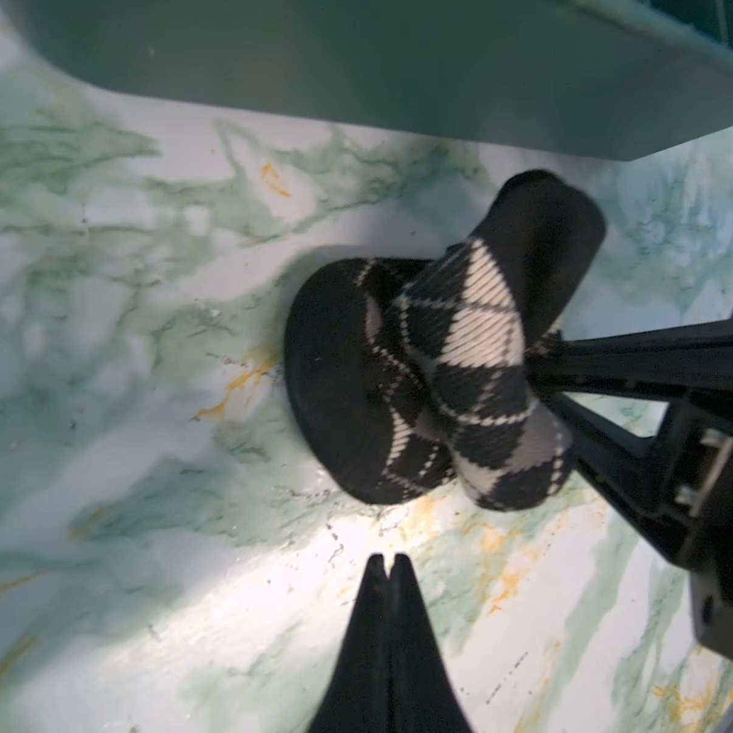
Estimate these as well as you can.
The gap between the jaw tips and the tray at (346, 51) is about 12.0 centimetres.
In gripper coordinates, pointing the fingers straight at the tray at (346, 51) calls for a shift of 0.8 centimetres to the left and 10.2 centimetres up.
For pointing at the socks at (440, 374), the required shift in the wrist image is up.
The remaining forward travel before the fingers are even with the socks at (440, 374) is 4.1 centimetres.
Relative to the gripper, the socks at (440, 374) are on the right.
